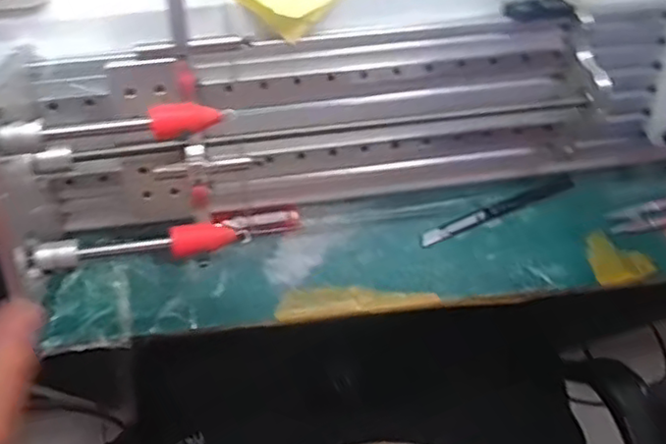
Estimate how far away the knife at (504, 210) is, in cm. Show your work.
Opposite edges: (420, 241), (571, 179)
Actual span parallel to the image plane ≈ 14.2 cm
Span in pixels = √((571 - 420)² + (241 - 179)²) = 163 px
Focal length ≈ 640 px
Depth = focal length · actual span / span in pixels = 640 · 14.2 / 163 = 55.8 cm
